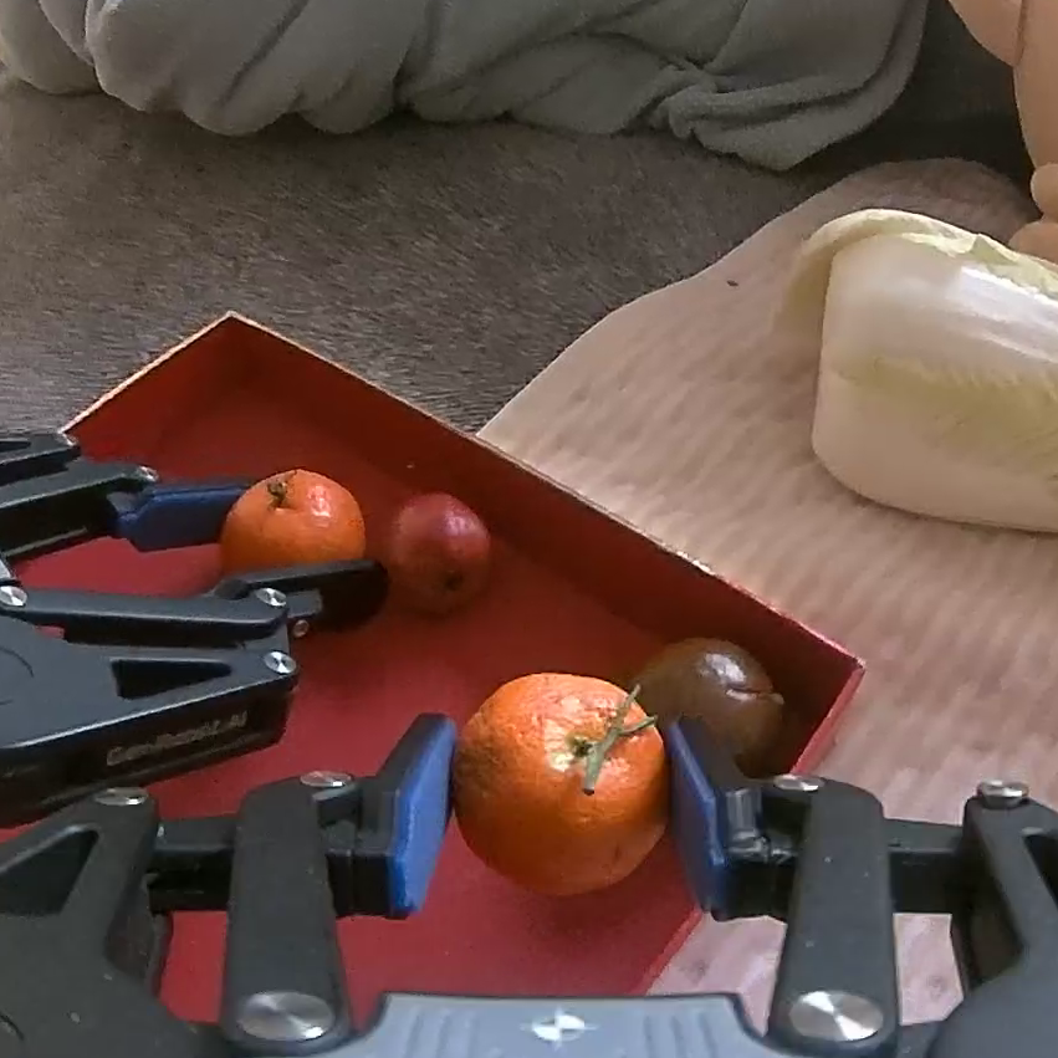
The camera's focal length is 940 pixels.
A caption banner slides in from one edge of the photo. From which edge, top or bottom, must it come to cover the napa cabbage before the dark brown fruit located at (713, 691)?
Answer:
top
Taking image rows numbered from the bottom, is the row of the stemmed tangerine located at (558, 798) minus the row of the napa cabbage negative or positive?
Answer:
negative
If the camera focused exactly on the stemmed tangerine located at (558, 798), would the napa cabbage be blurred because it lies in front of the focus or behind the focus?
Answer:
behind the focus
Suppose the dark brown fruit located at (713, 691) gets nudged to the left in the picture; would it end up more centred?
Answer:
yes
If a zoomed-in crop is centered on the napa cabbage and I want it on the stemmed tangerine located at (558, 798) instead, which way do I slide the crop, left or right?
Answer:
left
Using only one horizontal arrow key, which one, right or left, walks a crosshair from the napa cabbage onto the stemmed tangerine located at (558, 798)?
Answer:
left
